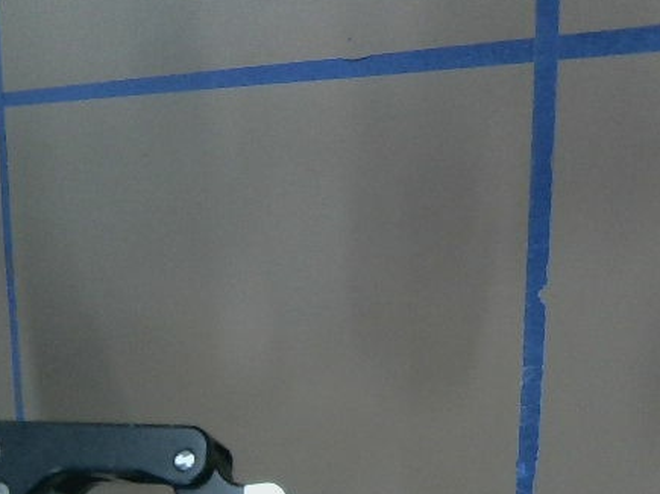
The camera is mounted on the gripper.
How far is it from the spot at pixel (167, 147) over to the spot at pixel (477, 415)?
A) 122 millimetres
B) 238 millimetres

B

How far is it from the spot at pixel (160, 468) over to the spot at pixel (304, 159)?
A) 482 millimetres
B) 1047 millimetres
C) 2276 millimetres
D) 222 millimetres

D

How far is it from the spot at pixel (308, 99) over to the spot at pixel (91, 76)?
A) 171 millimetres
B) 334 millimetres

A

